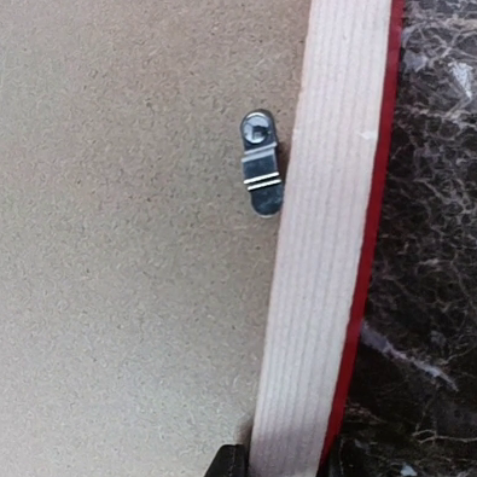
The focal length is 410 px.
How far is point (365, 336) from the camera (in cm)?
9.4
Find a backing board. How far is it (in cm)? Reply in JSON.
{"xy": [89, 263], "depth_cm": 10.9}
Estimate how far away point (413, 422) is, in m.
0.091
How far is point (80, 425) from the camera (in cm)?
11.8
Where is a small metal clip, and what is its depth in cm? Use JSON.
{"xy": [261, 162], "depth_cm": 8.7}
